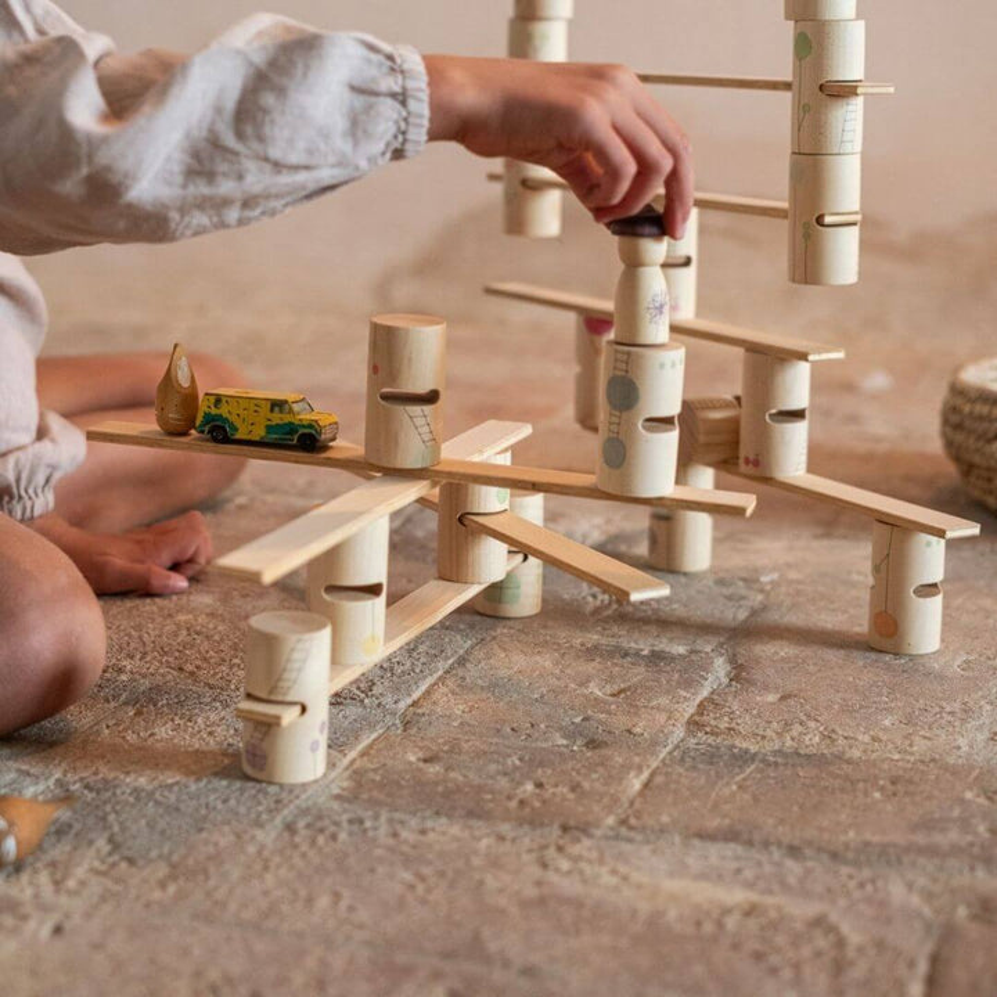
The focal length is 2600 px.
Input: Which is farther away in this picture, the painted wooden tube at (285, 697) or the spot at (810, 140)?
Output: The spot at (810, 140).
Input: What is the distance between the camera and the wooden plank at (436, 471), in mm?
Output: It's about 1125mm away.
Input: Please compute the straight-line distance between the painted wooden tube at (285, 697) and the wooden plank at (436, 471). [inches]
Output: My estimate is 5.2in.
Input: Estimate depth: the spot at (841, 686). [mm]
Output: The camera is 1189mm from the spot at (841, 686).
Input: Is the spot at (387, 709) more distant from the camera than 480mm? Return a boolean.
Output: True
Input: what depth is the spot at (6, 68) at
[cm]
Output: Roughly 100.6cm.
